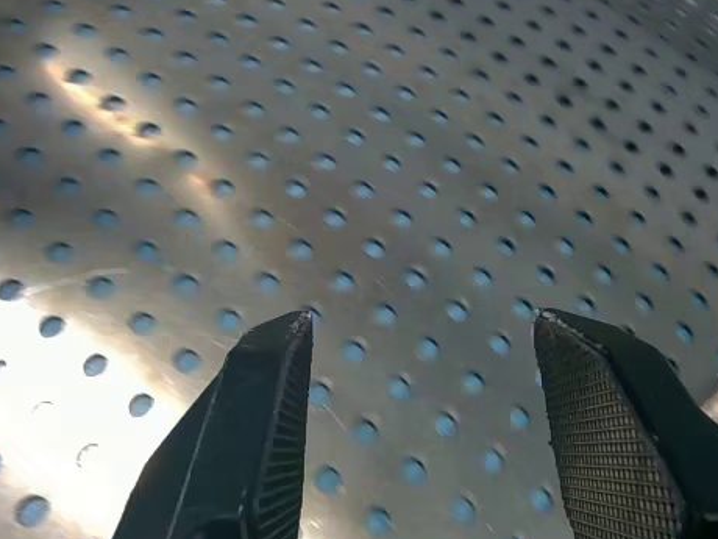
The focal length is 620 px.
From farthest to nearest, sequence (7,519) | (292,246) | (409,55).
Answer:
(409,55), (292,246), (7,519)

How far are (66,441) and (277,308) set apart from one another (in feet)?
0.22

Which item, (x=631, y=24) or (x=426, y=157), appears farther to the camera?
(x=631, y=24)

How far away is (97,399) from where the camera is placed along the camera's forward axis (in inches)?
6.36

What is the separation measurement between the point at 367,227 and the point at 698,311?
130mm

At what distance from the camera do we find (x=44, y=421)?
15.6cm

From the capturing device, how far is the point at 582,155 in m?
0.26

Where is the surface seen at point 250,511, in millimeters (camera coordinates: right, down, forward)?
(-11, 24, 61)

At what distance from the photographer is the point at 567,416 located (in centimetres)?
9.1

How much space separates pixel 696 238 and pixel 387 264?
135mm

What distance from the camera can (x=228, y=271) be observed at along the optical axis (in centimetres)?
18.8

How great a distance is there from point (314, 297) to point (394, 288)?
2.6 centimetres

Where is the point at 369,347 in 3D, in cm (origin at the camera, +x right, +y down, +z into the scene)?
(0.3, 2.4, 18.7)

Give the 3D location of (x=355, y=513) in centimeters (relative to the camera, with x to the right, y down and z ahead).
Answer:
(-0.1, 6.4, 16.2)

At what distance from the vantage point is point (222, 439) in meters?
0.07

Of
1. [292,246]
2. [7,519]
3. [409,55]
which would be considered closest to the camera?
[7,519]

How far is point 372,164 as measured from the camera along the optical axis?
0.22 m

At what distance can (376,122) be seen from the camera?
0.23 metres

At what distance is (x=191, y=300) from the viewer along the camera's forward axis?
18.0 centimetres

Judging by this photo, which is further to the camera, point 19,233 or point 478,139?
point 478,139

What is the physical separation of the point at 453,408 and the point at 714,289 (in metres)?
0.13

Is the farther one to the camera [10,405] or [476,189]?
[476,189]

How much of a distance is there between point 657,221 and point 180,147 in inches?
7.31
